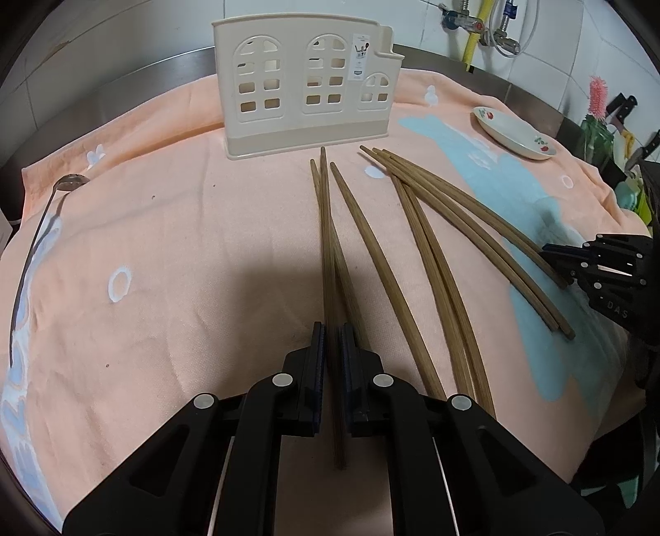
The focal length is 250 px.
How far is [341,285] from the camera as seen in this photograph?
14.7 centimetres

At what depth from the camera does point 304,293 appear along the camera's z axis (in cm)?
14.1

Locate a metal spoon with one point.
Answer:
(70, 183)

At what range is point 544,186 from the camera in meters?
0.268

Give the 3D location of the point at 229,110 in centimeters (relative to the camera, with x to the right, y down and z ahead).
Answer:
(-9.2, -14.0, 18.3)

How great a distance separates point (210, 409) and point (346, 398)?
43mm

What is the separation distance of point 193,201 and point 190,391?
14.6 cm

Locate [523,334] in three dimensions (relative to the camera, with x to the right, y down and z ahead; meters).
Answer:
(0.130, 0.046, 0.132)

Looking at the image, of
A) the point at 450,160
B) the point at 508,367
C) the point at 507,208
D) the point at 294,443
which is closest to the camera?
the point at 294,443

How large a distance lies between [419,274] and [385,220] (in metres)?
0.051

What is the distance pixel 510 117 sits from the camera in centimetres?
37.7

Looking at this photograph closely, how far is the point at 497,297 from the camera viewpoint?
14.9 cm

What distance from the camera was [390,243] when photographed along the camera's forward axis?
6.62 inches

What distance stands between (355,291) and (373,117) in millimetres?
211

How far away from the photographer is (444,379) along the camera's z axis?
0.378ft

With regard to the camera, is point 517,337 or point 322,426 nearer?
point 322,426

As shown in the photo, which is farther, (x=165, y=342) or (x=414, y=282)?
(x=414, y=282)

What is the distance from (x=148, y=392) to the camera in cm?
9.5
